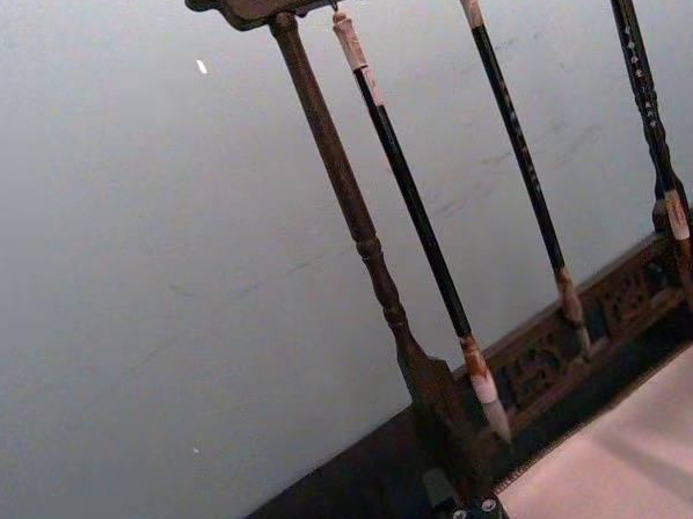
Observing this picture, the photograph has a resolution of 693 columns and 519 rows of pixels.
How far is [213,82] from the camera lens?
0.33 metres

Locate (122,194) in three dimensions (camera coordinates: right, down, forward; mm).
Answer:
(-165, -48, 333)

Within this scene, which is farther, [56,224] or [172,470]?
[172,470]

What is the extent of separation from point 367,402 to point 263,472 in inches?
4.61

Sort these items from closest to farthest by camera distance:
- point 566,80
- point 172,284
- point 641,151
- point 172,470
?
point 172,284 < point 172,470 < point 566,80 < point 641,151

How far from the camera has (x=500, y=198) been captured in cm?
44.7

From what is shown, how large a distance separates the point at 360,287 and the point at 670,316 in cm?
23.4

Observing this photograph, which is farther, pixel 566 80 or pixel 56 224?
pixel 566 80

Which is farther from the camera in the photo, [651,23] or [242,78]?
[651,23]

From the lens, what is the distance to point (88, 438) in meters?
0.37

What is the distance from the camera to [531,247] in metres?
0.47

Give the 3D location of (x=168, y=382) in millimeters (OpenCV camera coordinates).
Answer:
(-149, 103, 382)

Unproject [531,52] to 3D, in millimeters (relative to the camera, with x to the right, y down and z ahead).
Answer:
(172, -193, 419)

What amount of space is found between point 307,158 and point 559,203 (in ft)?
0.90

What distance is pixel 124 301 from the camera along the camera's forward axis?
13.92 inches

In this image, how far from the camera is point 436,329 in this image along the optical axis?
0.46 meters

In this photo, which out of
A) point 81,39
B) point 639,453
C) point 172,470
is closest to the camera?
point 639,453

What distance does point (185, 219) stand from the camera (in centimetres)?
35.3

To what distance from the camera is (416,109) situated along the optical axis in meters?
0.40

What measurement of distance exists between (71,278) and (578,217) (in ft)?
1.57

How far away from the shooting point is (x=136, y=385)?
0.37 meters

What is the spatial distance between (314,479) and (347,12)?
0.35 meters

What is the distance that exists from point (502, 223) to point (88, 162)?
0.37m
